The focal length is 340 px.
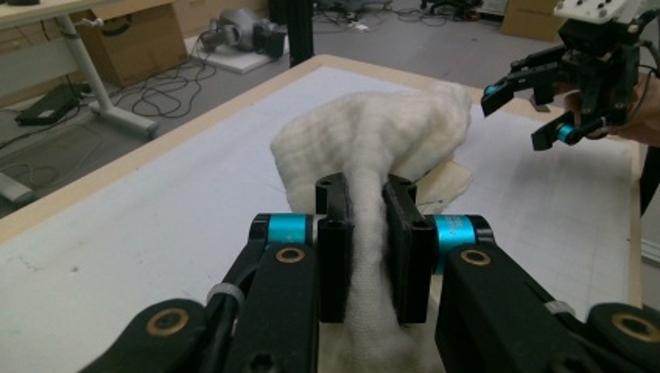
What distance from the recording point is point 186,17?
249.8 cm

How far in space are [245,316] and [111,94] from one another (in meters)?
2.450

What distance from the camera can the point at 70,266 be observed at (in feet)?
1.014

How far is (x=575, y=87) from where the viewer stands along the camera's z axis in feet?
1.127

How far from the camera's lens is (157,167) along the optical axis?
42.2 centimetres

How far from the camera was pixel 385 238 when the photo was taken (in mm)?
93

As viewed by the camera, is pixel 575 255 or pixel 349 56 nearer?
pixel 575 255

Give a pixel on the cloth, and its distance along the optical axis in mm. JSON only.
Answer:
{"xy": [374, 135], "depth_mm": 124}

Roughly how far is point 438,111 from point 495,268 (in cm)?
9.0

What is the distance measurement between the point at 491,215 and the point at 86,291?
0.387 meters

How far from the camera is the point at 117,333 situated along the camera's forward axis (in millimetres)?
260

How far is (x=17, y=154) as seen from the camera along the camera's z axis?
1.567 metres

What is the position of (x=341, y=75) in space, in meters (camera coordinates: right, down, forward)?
(0.021, -0.206, 0.626)

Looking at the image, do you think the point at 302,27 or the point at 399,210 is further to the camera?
the point at 302,27

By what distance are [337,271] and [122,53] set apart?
2.449m

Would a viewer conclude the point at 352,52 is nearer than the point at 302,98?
No

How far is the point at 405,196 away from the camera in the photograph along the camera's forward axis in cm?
9.5

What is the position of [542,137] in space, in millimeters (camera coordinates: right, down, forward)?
(215, -50, 340)
